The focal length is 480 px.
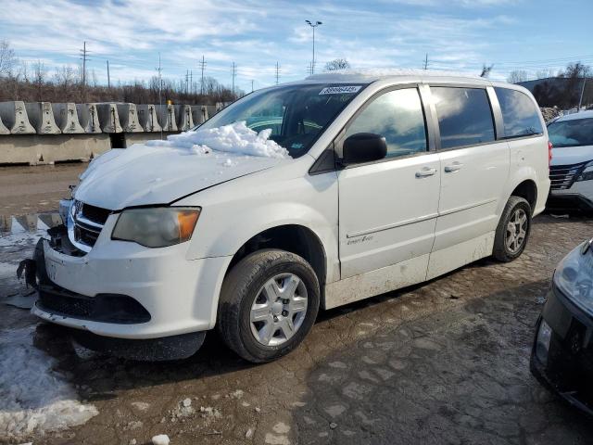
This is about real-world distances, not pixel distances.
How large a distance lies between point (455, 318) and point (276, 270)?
170 centimetres

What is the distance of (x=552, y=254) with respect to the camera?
5551 mm

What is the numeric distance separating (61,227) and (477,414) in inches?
112

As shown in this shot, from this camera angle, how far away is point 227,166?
293 centimetres

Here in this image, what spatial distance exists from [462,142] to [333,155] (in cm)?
153

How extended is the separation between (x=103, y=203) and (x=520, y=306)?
336 centimetres

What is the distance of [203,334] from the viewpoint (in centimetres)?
274

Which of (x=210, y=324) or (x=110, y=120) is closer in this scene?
(x=210, y=324)

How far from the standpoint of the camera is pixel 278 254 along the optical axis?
293 cm

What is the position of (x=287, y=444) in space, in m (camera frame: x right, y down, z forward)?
(-0.04, 1.08, 2.33)

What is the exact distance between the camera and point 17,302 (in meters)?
3.85

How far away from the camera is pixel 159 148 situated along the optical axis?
3580mm

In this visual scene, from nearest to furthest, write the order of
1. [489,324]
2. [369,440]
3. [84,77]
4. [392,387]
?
[369,440] → [392,387] → [489,324] → [84,77]

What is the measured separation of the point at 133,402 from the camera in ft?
8.64

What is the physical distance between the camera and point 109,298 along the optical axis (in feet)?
8.59

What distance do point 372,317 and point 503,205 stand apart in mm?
1910

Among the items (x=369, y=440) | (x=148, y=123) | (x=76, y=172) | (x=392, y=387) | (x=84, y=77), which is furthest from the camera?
(x=84, y=77)

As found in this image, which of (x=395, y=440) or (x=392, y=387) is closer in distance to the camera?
(x=395, y=440)

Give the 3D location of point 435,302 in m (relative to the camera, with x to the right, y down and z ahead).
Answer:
(1.19, 0.68, 4.07)

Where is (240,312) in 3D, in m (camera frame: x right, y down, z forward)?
(-0.33, 0.52, 2.77)

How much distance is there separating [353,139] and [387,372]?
4.90 ft

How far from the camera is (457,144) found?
13.3 feet
